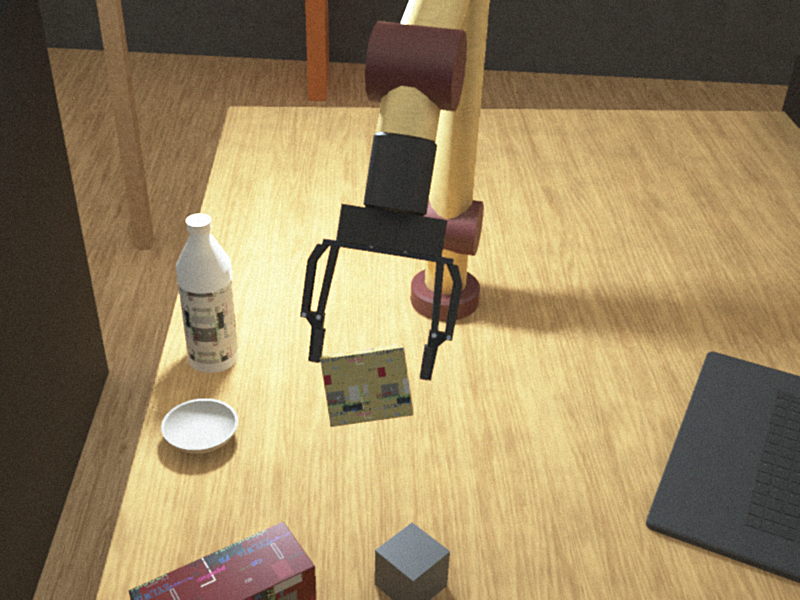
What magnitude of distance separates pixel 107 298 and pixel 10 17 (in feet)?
3.555

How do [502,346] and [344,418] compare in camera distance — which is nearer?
[344,418]

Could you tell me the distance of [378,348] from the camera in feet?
3.202

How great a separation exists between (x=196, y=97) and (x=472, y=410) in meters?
2.908

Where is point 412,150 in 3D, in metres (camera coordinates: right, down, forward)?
(0.012, -0.144, 0.926)

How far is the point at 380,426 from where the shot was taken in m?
1.217

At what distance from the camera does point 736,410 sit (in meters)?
1.242

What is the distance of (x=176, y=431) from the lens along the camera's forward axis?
3.905ft

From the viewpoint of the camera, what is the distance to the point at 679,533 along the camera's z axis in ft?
3.510

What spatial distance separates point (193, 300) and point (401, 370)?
385 millimetres

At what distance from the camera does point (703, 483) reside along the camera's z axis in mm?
1133

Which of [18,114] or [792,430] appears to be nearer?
[792,430]

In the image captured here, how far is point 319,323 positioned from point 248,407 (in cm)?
32.3

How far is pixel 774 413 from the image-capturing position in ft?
4.060

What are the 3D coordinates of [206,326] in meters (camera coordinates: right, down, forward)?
(-0.252, 0.035, 1.252)

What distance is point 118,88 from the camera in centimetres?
260.2

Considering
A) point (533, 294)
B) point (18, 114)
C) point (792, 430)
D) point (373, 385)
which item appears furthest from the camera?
point (18, 114)
